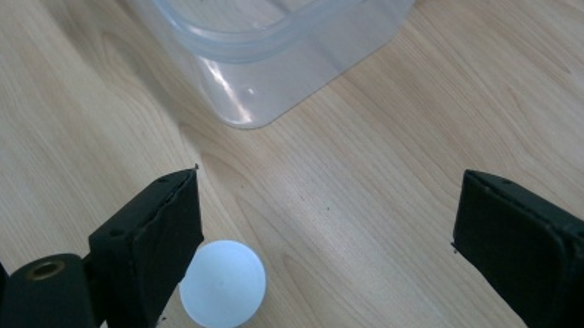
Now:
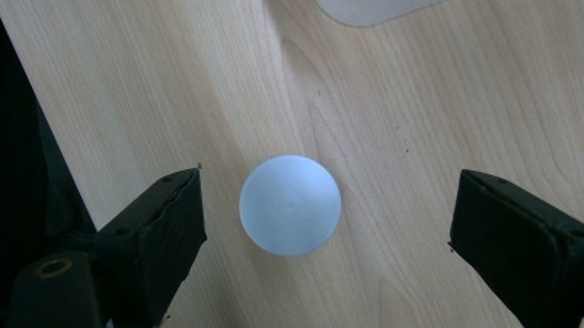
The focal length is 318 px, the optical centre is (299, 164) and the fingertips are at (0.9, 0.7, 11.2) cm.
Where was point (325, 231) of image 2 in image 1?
[253, 304]
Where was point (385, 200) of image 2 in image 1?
[323, 256]
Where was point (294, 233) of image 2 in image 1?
[230, 310]
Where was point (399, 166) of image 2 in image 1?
[326, 224]
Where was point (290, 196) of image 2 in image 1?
[221, 275]
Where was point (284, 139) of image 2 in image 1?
[223, 231]
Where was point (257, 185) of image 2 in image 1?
[196, 267]
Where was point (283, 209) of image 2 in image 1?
[216, 287]
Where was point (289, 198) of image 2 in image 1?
[221, 277]
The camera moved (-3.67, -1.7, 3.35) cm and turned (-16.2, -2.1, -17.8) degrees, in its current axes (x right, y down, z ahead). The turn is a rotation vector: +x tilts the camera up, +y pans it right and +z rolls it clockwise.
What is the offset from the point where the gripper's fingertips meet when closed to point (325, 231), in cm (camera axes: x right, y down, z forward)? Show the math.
Same point in image 1: (253, 304)
Lens distortion: small
Without the rotation = (253, 304) rotated by (16.2, 2.1, 17.8) degrees = (243, 190)
Shift in x = 243 - 325 = -82 px
Pixels from centre = 243 - 299 = -56 px
Depth = (focal length * move right - pixels from centre * move ahead) / shift = (318 * (-3.67) - (-56) * 3.35) / (-82) = (-1167.06 - (-187.6)) / (-82) = -979.46 / (-82) = 11.9 cm
Right of the camera = (x - centre x) * depth / focal length = (325 - 299) * 11.9 / 318 = 1.0 cm
Down from the camera = (y - centre y) * depth / focal length = (231 - 164) * 11.9 / 318 = 2.5 cm
From the fingertips = (right, down, depth) - fingertips = (1.0, 2.5, 11.9) - (0.9, 0.7, 11.2) = (0.1, 1.8, 0.7) cm
If I closed now, would that point be between the fingertips? no
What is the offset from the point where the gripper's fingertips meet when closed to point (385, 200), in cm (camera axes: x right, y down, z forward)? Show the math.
Same point in image 1: (323, 256)
Lens distortion: small
Without the rotation = (323, 256) rotated by (16.2, 2.1, 17.8) degrees = (319, 170)
Shift in x = 319 - 385 = -66 px
Pixels from centre = 319 - 299 = 20 px
Depth = (focal length * move right - pixels from centre * move ahead) / shift = (318 * (-3.67) - 20 * 3.35) / (-66) = (-1167.06 - 67) / (-66) = -1234.06 / (-66) = 18.7 cm
Right of the camera = (x - centre x) * depth / focal length = (385 - 299) * 18.7 / 318 = 5.1 cm
Down from the camera = (y - centre y) * depth / focal length = (200 - 164) * 18.7 / 318 = 2.1 cm
From the fingertips = (right, down, depth) - fingertips = (5.1, 2.1, 18.7) - (0.9, 0.7, 11.2) = (4.2, 1.4, 7.5) cm
If I closed now, would that point be between the fingertips? no
